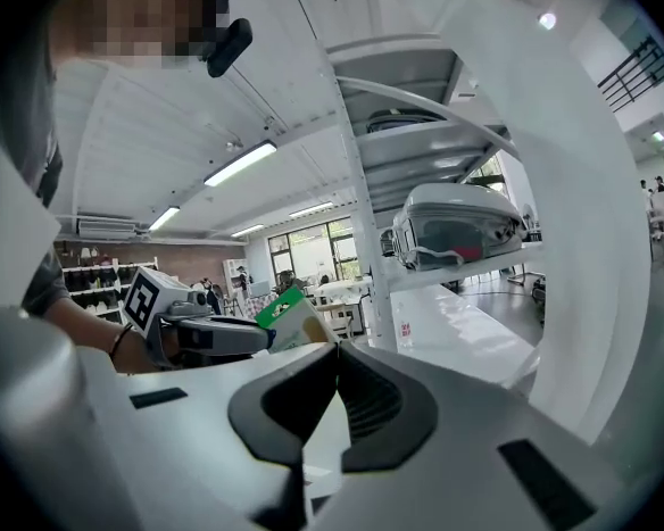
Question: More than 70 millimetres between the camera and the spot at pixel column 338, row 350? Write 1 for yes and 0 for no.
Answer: 1

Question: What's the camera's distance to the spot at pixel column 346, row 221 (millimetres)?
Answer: Around 4081 millimetres.

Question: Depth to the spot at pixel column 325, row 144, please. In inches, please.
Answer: That's 91.3 inches.

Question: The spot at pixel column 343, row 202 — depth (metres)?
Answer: 4.005 metres.

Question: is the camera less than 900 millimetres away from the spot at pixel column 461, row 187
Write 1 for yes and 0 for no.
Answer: 1

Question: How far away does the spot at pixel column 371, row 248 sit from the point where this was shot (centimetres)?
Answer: 39.9 centimetres from the camera.

